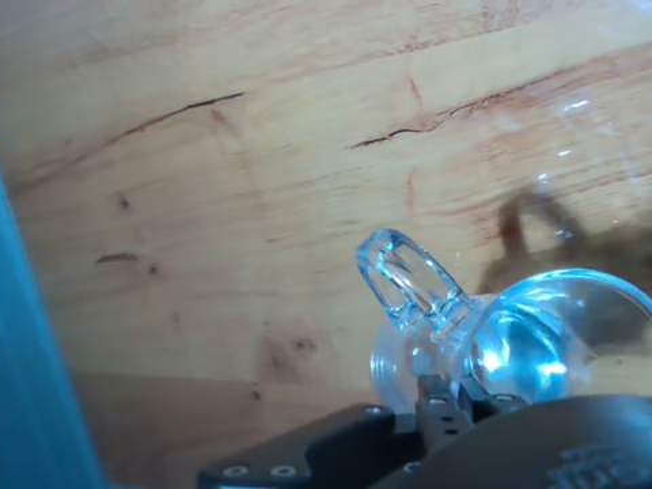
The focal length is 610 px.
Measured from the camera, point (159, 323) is 56 centimeters away.
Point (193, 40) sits 47 centimeters from the camera.
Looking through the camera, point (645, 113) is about 37 centimeters away.
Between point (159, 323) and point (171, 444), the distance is 13 centimeters.
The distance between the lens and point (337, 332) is 50 centimeters.
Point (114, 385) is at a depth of 60 centimeters.
